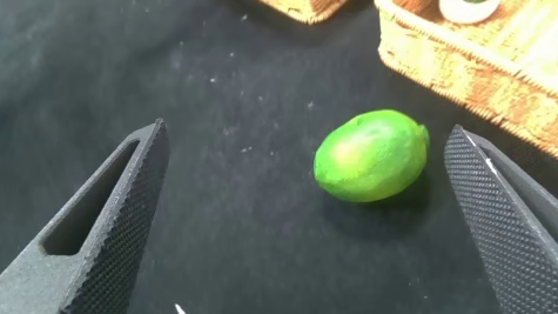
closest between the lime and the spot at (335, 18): The lime.
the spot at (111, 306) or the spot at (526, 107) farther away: The spot at (526, 107).
